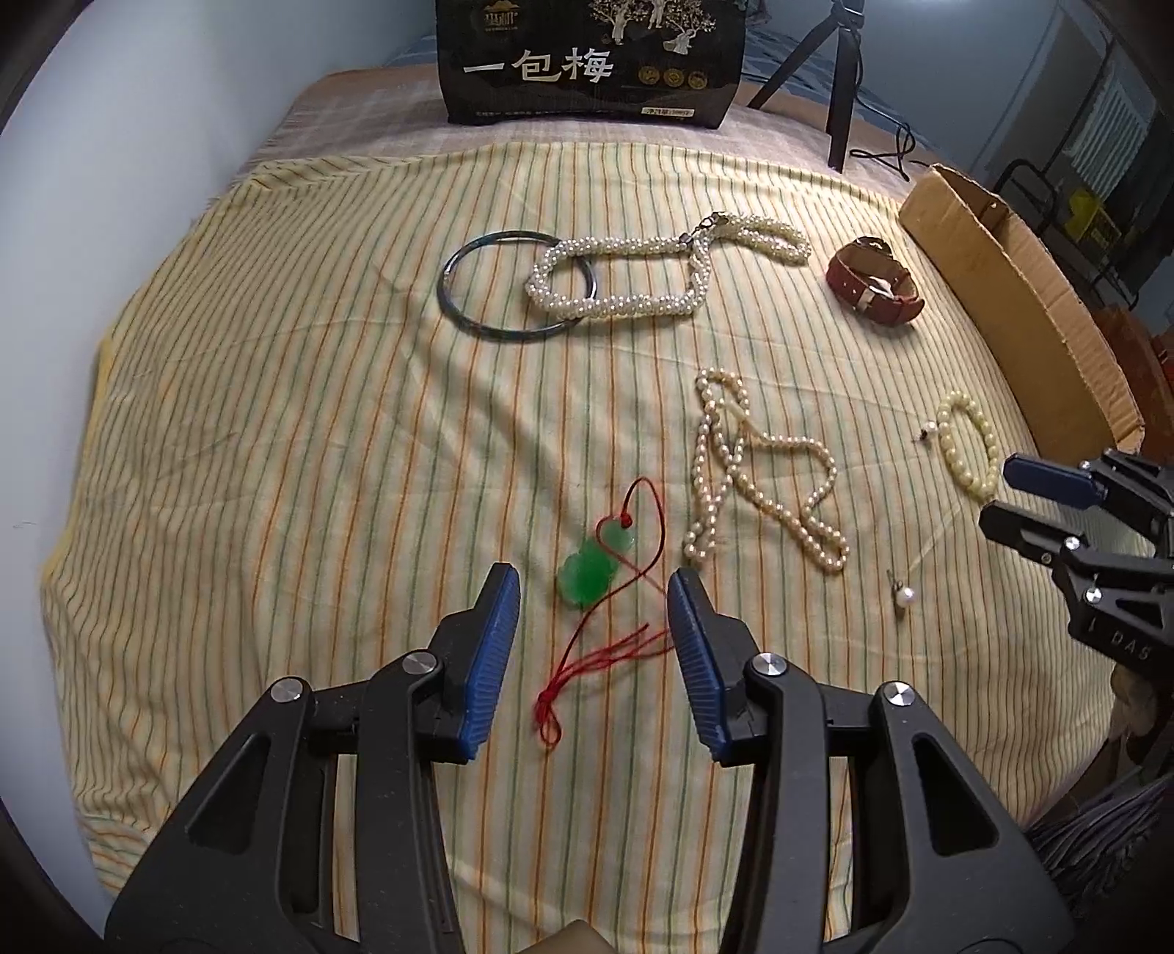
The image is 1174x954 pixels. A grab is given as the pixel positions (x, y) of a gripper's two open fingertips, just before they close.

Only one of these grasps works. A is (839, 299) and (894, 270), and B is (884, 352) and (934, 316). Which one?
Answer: A

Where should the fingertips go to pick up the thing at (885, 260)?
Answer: [[822, 245], [926, 335]]

